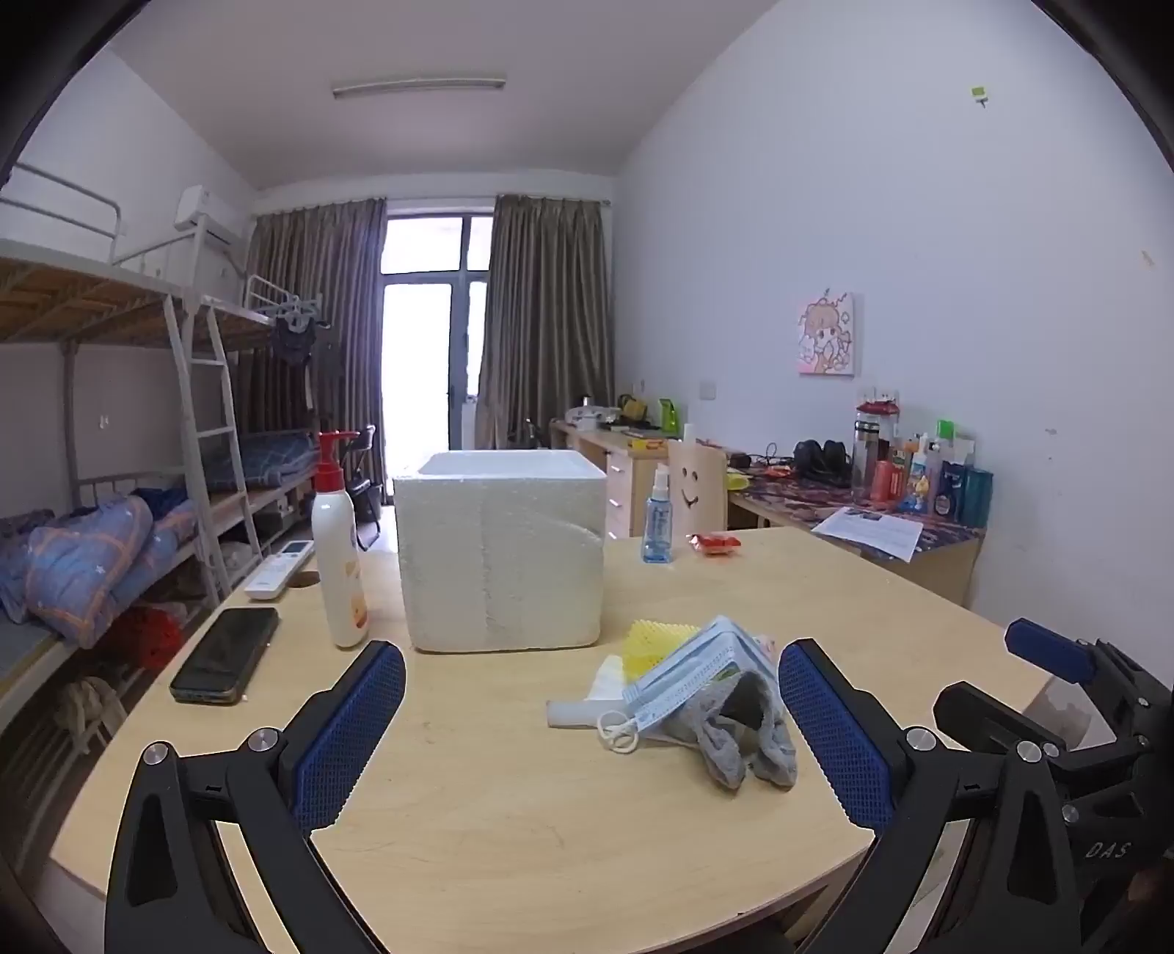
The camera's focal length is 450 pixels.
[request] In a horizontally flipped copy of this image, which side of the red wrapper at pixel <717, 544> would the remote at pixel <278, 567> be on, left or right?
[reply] right
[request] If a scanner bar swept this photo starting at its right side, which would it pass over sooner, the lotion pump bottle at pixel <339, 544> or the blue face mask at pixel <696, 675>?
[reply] the blue face mask
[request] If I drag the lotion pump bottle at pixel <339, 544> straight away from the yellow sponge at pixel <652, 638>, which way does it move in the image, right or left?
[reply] left
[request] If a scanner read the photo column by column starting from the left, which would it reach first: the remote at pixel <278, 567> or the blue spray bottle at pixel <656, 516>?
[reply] the remote
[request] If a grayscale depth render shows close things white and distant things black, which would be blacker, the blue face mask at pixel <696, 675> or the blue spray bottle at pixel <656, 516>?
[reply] the blue spray bottle
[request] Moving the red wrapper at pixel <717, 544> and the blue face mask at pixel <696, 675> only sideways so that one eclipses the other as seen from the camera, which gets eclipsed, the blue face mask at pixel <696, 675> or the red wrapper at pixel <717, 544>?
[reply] the red wrapper
